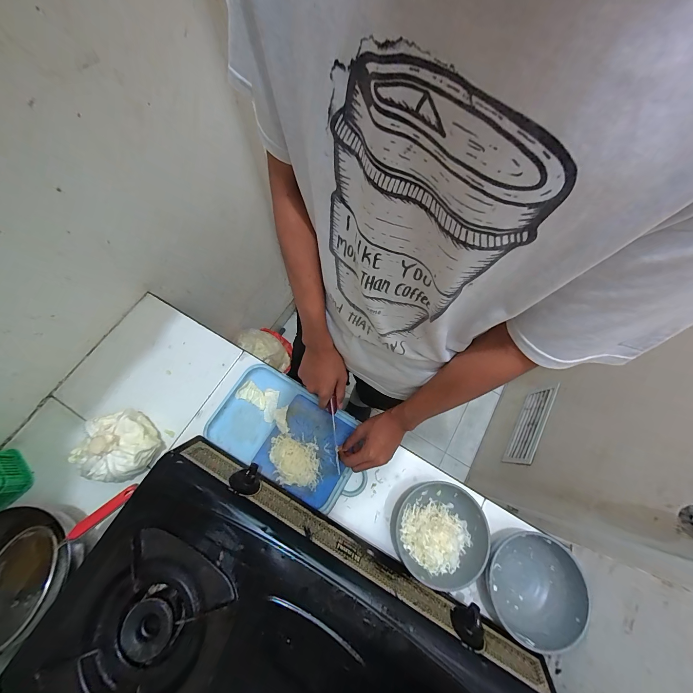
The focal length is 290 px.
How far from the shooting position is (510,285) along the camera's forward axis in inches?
10.71

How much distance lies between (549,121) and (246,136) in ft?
2.648

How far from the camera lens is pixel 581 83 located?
0.467 feet

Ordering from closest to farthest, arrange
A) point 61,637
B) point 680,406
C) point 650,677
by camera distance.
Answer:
point 650,677, point 61,637, point 680,406

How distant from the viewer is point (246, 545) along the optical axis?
0.457m

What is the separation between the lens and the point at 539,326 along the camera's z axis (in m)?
0.295

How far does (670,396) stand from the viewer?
0.676 meters

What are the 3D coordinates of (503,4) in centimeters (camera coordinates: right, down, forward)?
(7.4, -16.1, 13.8)

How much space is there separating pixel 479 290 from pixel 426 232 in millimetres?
82

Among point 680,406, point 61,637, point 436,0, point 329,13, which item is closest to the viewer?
point 436,0

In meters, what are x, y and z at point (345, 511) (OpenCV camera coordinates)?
(-0.002, 0.322, 0.574)

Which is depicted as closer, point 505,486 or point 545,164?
point 545,164

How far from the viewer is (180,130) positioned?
61.7cm

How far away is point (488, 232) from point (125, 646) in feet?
2.245

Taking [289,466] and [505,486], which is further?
[505,486]

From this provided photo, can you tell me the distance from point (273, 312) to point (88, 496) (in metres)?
0.955

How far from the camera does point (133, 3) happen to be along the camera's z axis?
1.484ft

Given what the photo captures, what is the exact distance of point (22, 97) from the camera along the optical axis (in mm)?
410

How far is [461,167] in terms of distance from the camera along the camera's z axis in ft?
0.662

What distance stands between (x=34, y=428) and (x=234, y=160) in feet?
2.554

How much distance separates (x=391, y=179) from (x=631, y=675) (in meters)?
0.675

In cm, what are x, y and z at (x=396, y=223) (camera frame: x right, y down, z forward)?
(4.8, -11.8, 28.2)

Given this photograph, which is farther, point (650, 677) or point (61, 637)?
point (61, 637)
